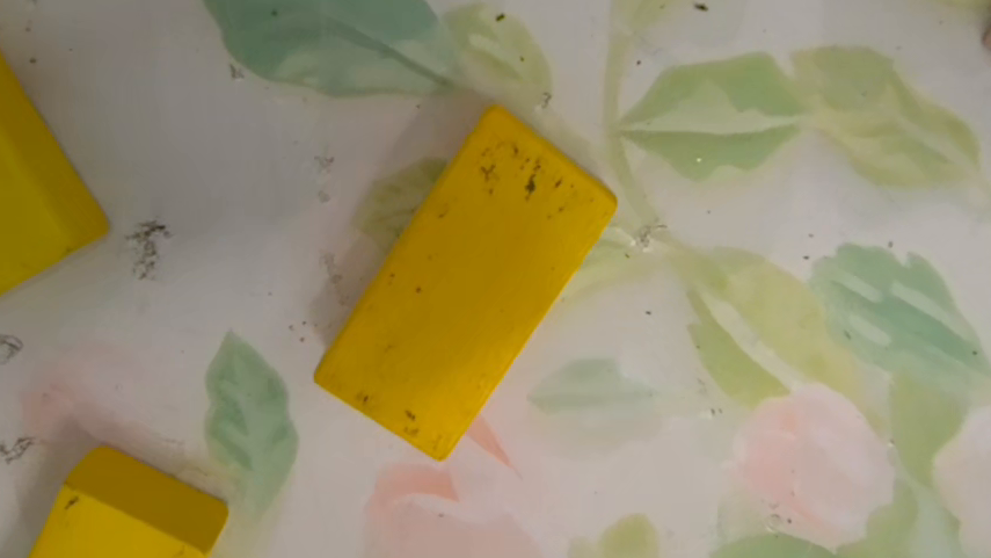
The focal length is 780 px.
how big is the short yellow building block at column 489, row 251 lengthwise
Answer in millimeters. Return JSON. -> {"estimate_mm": 59}
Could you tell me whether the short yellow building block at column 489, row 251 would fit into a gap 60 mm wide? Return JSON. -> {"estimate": true}
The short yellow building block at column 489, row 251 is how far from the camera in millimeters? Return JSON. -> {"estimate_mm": 145}
